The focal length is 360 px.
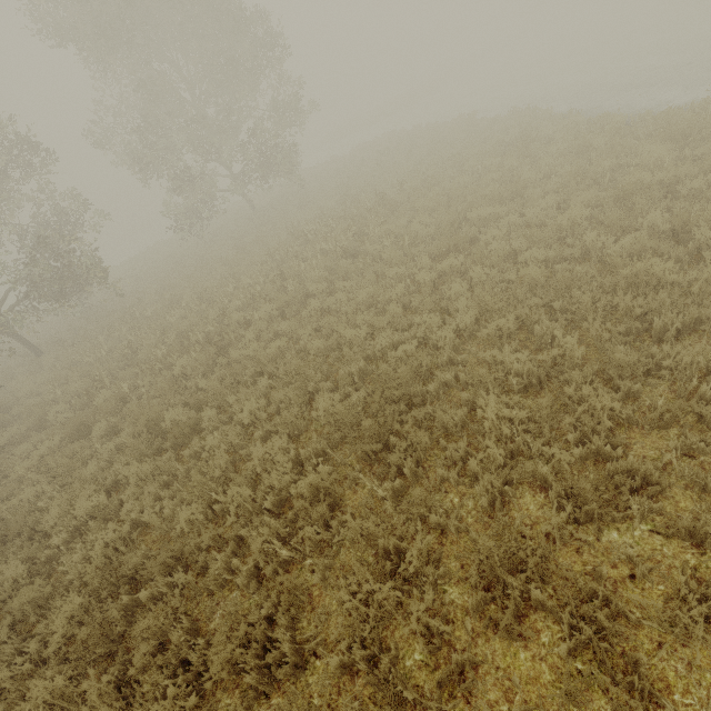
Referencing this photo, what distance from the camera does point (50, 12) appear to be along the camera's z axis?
16969 millimetres

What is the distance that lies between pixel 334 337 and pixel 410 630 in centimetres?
510

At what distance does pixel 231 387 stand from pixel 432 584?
6120 mm

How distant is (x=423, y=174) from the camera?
48.3 ft

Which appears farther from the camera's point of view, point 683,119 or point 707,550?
point 683,119

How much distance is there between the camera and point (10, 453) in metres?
10.1

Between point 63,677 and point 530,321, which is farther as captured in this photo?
point 530,321

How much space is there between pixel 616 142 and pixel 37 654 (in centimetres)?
1543

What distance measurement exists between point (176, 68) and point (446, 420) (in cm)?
2240

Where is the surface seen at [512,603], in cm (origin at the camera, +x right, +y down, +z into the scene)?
(139, 219, 314)

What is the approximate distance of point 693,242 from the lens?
5934mm

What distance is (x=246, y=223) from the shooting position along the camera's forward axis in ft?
75.2

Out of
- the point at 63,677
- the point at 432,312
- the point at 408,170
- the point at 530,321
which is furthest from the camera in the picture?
the point at 408,170

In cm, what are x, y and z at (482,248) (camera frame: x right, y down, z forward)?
(293, -247, 818)

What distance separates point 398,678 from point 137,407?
7579mm

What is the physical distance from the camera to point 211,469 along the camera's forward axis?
227 inches

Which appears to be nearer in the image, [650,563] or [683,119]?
[650,563]

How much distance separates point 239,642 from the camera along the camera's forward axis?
3.92 metres

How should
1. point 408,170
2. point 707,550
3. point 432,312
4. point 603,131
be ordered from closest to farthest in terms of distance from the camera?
point 707,550, point 432,312, point 603,131, point 408,170
